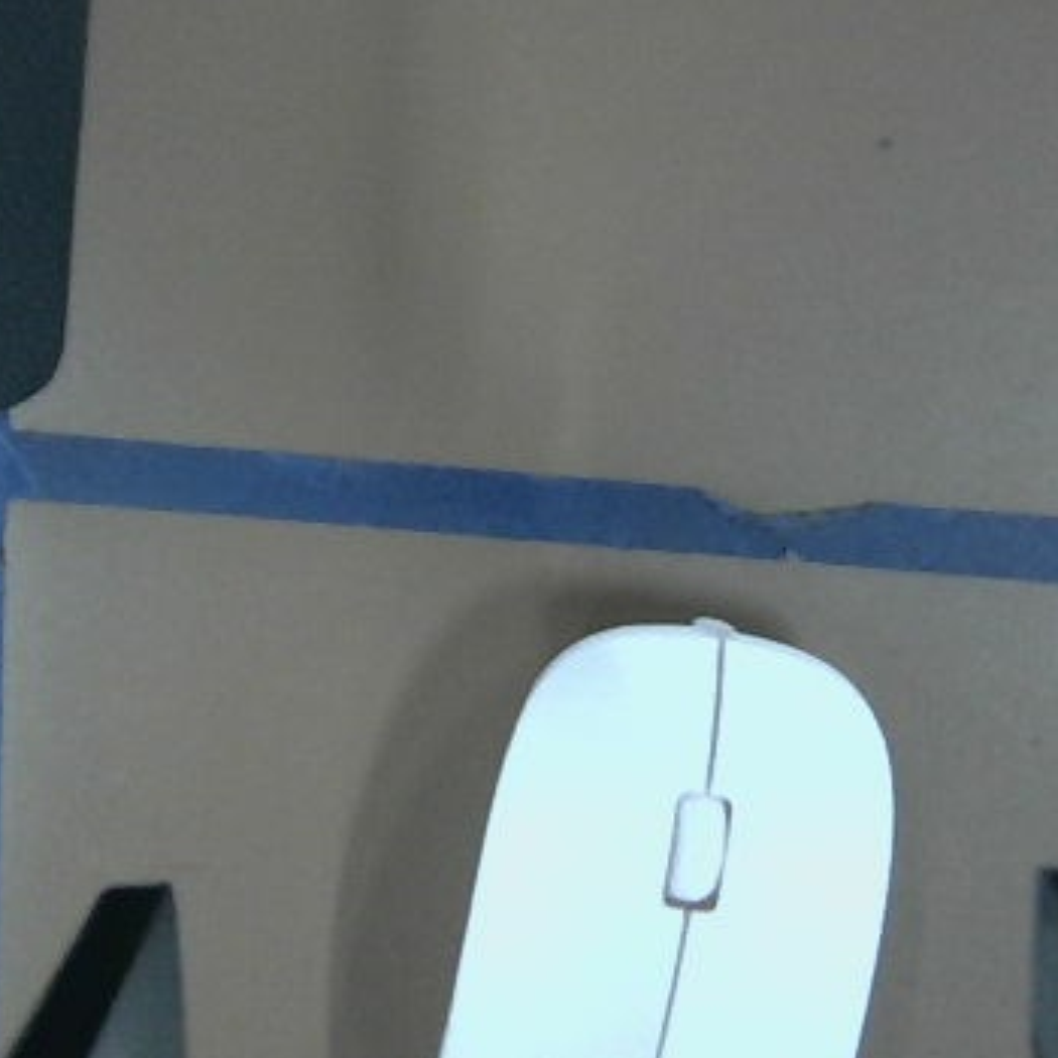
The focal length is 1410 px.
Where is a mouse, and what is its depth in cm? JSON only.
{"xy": [678, 908], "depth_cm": 19.4}
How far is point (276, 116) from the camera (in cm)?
18.4
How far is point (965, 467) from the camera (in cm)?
19.8
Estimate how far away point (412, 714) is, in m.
0.205
